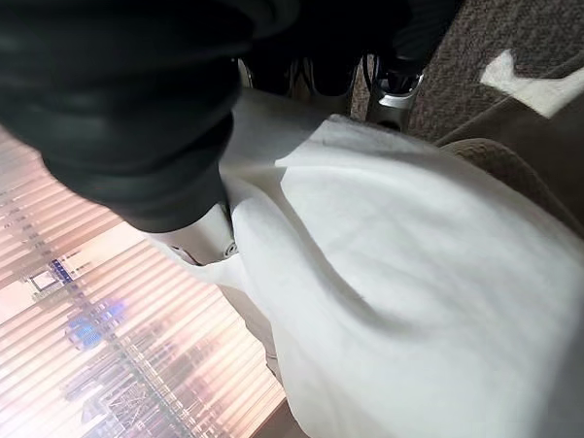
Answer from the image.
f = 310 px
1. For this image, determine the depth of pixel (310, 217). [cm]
8.7 cm.
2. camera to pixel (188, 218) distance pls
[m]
0.074 m.
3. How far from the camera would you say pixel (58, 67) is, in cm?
4.4 cm.
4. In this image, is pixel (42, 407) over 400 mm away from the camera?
Yes.
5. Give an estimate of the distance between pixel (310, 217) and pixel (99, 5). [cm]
6.1 cm.
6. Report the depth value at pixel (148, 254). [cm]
98.8 cm.
